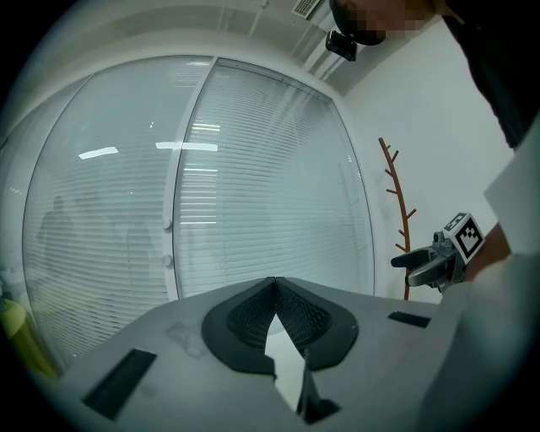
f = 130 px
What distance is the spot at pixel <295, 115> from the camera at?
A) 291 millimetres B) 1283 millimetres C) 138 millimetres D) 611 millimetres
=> D) 611 millimetres
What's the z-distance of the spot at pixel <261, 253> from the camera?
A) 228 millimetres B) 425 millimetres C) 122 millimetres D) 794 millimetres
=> B) 425 millimetres
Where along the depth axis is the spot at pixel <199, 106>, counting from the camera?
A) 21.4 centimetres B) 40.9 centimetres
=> B) 40.9 centimetres
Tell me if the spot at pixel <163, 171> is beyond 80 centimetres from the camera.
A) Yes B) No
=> B) No
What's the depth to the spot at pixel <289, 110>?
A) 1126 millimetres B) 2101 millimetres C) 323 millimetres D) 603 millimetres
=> D) 603 millimetres
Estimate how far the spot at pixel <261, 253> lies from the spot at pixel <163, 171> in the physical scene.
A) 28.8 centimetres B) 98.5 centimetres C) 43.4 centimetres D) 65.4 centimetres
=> C) 43.4 centimetres
